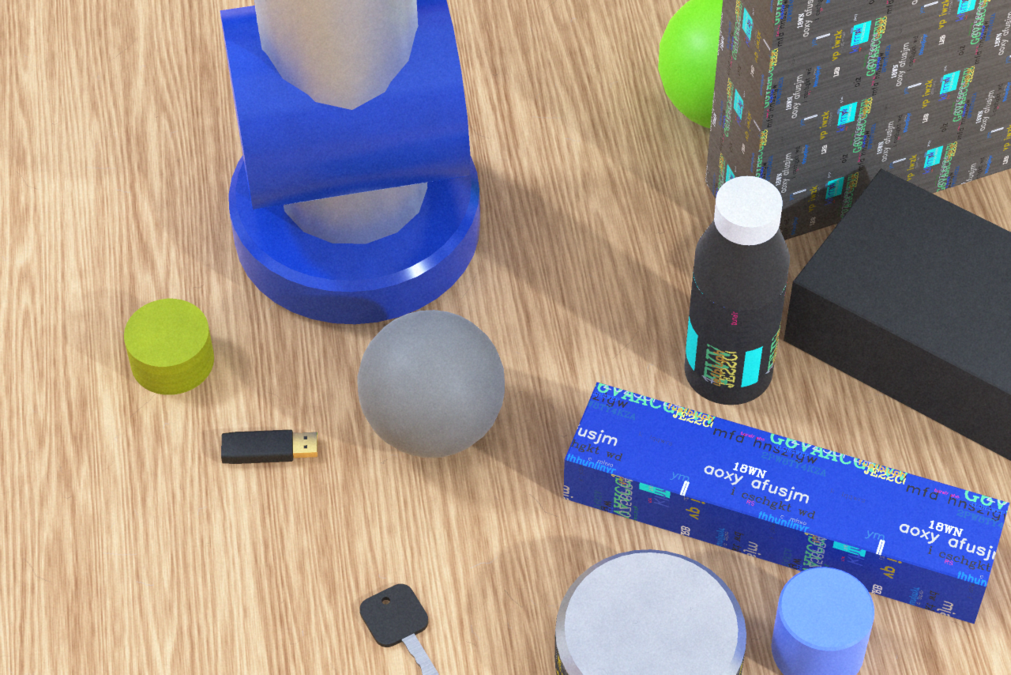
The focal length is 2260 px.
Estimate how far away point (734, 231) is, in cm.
102.0
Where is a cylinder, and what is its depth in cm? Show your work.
Pixel: (822, 624)
Edges: (776, 615), (870, 632)
Size in pixels = √((870 - 776)² + (632 - 615)²) = 96 px
True size ≈ 4.1 cm
Depth = focal length · true size / size in pixels = 2260 · 4.1 / 96 = 96.5 cm
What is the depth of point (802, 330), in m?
1.122
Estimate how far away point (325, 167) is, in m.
1.065
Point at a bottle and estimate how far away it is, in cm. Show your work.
Pixel: (738, 294)
Edges: (692, 285), (784, 295)
Size in pixels = √((784 - 692)² + (295 - 285)²) = 93 px
True size ≈ 4.3 cm
Depth = focal length · true size / size in pixels = 2260 · 4.3 / 93 = 104.5 cm
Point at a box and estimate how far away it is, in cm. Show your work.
Pixel: (784, 500)
Edges: (573, 437), (992, 563)
Size in pixels = √((992 - 573)² + (563 - 437)²) = 438 px
True size ≈ 20.0 cm
Depth = focal length · true size / size in pixels = 2260 · 20.0 / 438 = 103.2 cm
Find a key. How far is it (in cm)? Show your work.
Pixel: (398, 622)
Edges: (385, 646), (427, 621)
Size in pixels = √((427 - 385)² + (646 - 621)²) = 49 px
True size ≈ 2.3 cm
Depth = focal length · true size / size in pixels = 2260 · 2.3 / 49 = 106.1 cm
